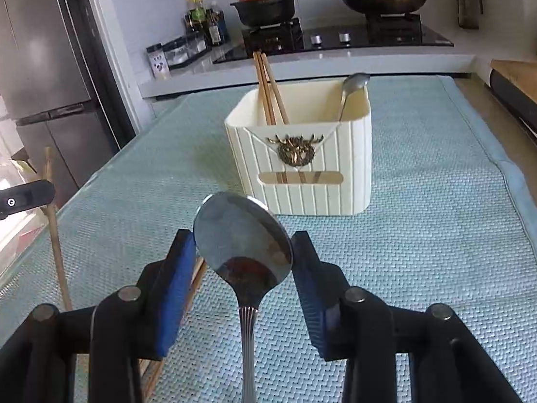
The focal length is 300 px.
In the frame, is the steel spoon near x=241, y=241 to the right or to the left of the tall fridge near x=58, y=101?
right
Hey, quick question: would the cream utensil holder near x=330, y=186 be too wide for the gripper if the fingers open to 8 cm? True or false?
true
Imagine sliding the tall fridge near x=58, y=101 to where the cream utensil holder near x=330, y=186 is: how far left/right, up/down and forward/back does it go, by the camera's axes? I need it in centimetres. Round it.
right: 85 cm, then down: 27 cm, then back: 73 cm
For reaching the steel spoon near x=241, y=241, does the tall fridge near x=58, y=101 go up or down in the picture?
down
Okay, so there's the steel spoon near x=241, y=241. Is the tall fridge near x=58, y=101 farther from the camera than that, or closer?
farther
